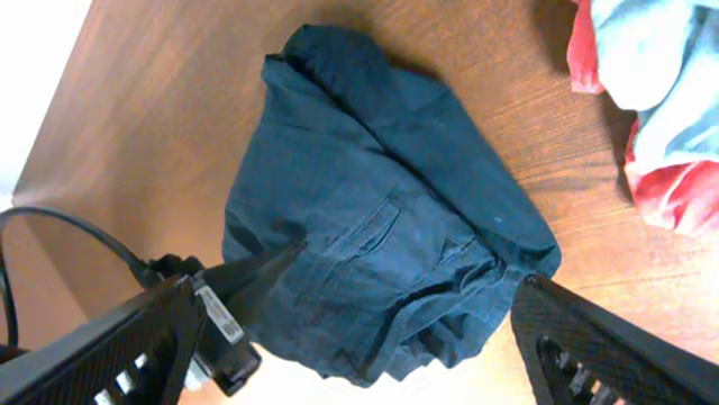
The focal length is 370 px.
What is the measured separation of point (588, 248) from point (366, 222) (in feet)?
0.519

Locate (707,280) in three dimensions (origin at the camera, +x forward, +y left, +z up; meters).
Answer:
(0.227, -0.220, -0.050)

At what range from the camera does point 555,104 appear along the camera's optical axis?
9.29 inches

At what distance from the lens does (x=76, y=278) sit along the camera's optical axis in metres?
0.887

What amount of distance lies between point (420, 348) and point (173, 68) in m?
0.401

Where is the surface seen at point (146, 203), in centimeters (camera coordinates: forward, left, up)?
(56.6, 32.7, -0.3)

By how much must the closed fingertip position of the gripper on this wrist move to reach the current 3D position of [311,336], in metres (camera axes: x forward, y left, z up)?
(0.236, 0.040, -0.088)

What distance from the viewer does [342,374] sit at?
32.4 cm

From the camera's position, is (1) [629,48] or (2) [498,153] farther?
(2) [498,153]

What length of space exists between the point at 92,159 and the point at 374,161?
578 millimetres

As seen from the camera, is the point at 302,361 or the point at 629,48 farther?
the point at 302,361

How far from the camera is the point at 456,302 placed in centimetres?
29.0

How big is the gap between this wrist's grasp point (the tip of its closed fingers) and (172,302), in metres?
0.045

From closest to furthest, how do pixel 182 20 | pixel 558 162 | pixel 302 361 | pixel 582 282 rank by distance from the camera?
pixel 558 162 < pixel 582 282 < pixel 302 361 < pixel 182 20

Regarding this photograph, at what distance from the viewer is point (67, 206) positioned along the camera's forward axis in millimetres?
749

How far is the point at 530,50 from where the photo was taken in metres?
0.232

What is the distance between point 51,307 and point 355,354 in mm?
1018

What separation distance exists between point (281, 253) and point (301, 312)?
90 mm

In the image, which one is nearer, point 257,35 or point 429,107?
point 429,107

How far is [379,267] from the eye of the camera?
283 mm

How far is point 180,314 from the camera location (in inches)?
3.46

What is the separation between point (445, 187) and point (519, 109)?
72 mm

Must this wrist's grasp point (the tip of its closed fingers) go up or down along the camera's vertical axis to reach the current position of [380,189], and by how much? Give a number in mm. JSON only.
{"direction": "up", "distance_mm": 43}

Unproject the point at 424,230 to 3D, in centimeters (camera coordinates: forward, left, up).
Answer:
(26.5, -4.9, -2.1)

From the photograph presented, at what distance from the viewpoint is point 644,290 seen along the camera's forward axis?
24.7 centimetres

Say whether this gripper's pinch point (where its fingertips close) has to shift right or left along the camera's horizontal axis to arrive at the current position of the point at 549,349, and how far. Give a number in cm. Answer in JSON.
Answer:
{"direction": "right", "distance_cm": 4.5}

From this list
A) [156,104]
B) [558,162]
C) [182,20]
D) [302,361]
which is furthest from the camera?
[156,104]
